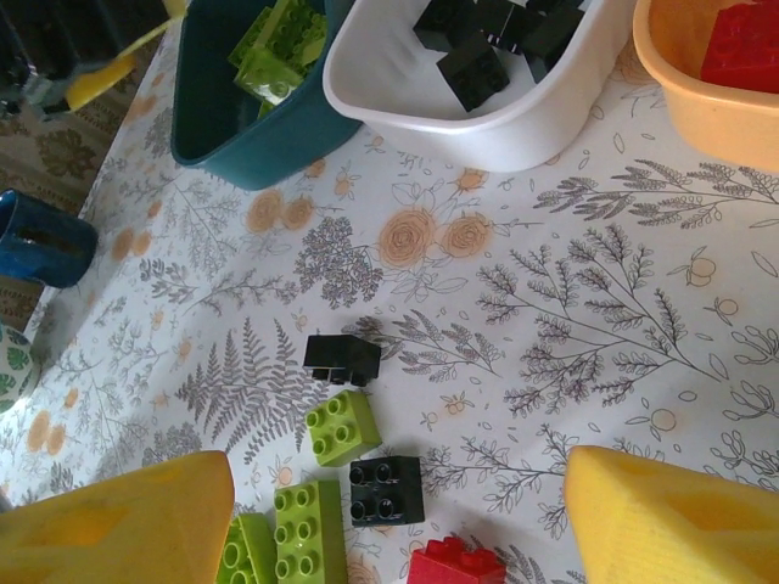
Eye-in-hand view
Q: If a line-scan sensor read this frame column by column starting from the left edge, which would it capture first, the dark blue mug or the lime brick located at [342, 427]?
A: the dark blue mug
Q: If you ran a tape measure from the lens to each object, which of the dark blue mug or the lime brick located at [342, 427] would give the larger reading?
A: the dark blue mug
Q: If the gripper is at the image centre, which way, left or right, must it move in the image to reach the dark blue mug?
A: left
Q: Compared with the black cube located at [387, 488], does the dark blue mug need the focus ring turned more toward minimum focus?
A: no
